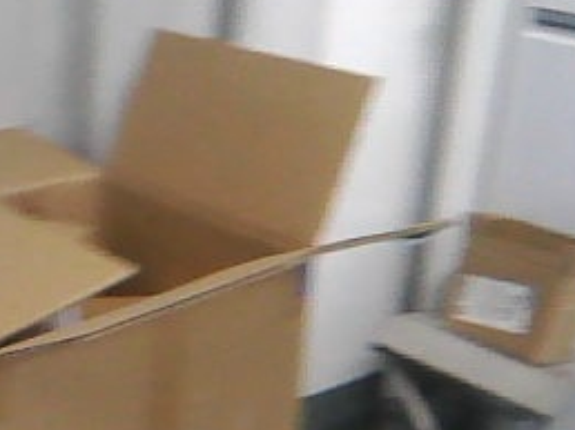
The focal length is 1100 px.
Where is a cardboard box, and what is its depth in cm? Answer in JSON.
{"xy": [527, 279], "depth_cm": 169.3}
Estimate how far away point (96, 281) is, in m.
1.056
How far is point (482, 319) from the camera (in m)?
1.753
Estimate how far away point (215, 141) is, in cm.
142.5
